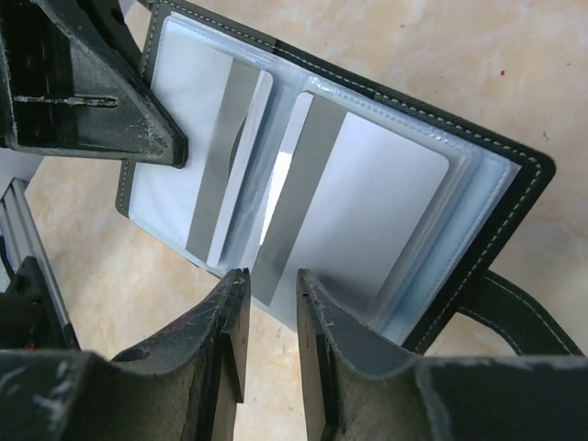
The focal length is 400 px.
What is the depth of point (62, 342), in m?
0.42
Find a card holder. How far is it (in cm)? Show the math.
Pixel: (342, 183)
Edge pixels: (259, 301), (356, 75)
Size in the image = sqrt((356 - 259)^2 + (301 - 75)^2) = 246 px
Real size ≈ 9.5 cm
Distance from the camera = focal length * real size / size in the image = 400 * 9.5 / 246 = 15.4 cm
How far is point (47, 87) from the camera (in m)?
0.18
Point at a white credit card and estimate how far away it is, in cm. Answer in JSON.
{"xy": [211, 89], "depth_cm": 15.4}
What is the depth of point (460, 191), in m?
0.12
